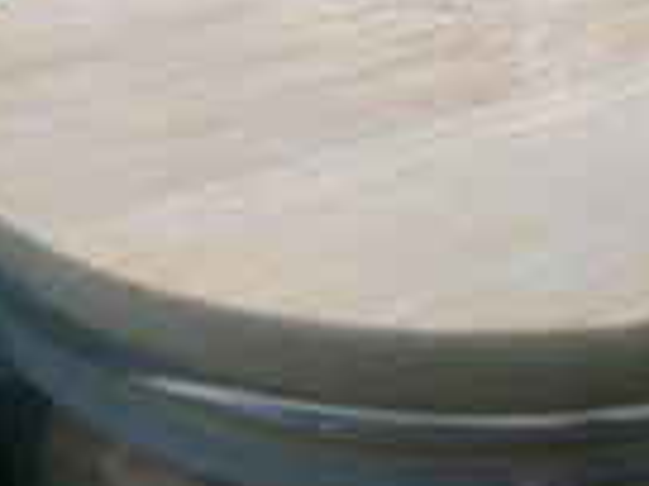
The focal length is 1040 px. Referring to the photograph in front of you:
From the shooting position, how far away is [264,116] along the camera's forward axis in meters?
0.062

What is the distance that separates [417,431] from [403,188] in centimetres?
1.4

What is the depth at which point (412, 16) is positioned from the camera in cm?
7.4

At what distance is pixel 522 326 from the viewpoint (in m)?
0.047

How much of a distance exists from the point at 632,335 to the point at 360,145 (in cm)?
2.0

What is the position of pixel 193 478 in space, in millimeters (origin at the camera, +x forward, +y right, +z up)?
(54, -7, -12)

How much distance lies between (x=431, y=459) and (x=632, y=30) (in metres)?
0.038

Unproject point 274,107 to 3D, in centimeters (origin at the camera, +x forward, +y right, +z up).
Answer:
(6.3, -0.3, 0.8)

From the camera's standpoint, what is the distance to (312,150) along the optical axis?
5.9 centimetres

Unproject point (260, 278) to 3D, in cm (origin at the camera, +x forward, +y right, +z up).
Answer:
(4.9, -0.3, -0.2)

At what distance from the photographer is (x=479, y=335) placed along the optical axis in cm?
4.7

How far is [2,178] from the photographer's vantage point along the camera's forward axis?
0.187 feet

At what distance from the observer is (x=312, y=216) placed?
0.176 ft

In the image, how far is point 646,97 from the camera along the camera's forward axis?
6.4 cm

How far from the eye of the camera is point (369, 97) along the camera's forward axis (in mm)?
64
